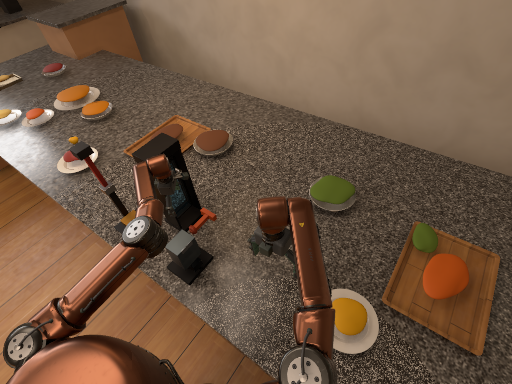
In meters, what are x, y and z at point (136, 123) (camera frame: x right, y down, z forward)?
(-1.049, -0.601, 2.482)

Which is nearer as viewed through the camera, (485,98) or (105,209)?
(105,209)

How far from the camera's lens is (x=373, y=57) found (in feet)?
8.257

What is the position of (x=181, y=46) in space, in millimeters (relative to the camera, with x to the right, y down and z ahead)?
(-1022, -1996, 3879)

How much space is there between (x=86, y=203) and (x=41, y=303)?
1237 mm

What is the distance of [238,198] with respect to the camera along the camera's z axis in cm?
182.1

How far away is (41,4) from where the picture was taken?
4586 millimetres

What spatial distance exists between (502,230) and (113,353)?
1.890m

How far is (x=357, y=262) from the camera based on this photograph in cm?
147.1

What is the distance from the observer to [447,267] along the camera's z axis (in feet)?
4.323

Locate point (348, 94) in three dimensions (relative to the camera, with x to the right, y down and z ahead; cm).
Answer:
(94.4, -99.5, 288.6)

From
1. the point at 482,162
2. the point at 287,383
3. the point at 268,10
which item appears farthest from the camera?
the point at 268,10

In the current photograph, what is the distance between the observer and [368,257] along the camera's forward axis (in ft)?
4.871

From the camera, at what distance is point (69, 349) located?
66.6 centimetres

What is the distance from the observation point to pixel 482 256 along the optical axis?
1.434m

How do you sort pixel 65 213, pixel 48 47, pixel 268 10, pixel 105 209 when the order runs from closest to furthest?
pixel 105 209 → pixel 268 10 → pixel 65 213 → pixel 48 47

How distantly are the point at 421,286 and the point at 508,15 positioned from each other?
190.0 centimetres

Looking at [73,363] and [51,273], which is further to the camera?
[51,273]

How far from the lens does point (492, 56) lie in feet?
6.689

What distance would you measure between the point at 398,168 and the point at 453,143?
113.9 centimetres

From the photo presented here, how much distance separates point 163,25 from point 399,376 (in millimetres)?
4415

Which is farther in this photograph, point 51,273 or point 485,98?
point 51,273

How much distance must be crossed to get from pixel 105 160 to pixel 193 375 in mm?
1701
